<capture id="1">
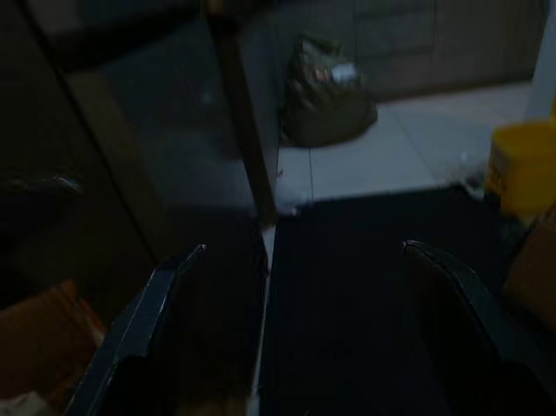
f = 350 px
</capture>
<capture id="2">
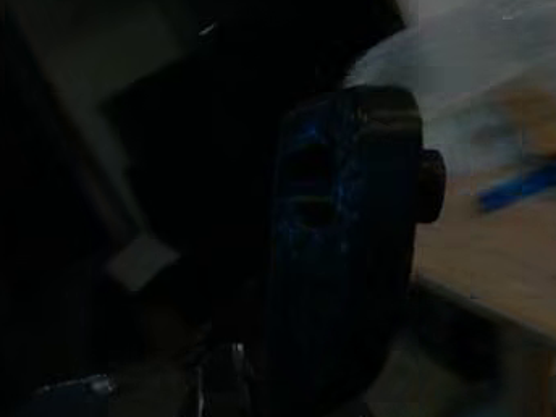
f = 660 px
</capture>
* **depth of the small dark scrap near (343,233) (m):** 0.064
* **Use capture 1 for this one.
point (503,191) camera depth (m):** 1.160
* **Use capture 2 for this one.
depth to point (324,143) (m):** 0.067
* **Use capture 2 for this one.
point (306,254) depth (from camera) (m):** 0.066
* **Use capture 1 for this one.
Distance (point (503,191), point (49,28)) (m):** 1.267
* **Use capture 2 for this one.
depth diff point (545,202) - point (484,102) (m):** -0.123
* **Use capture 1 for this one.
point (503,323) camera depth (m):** 0.071
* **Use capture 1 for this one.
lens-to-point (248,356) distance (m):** 0.891
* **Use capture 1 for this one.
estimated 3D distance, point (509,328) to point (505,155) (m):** 1.261
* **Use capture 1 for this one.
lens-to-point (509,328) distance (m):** 0.070
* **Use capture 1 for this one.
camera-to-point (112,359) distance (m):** 0.066
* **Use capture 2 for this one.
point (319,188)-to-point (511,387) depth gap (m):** 0.606
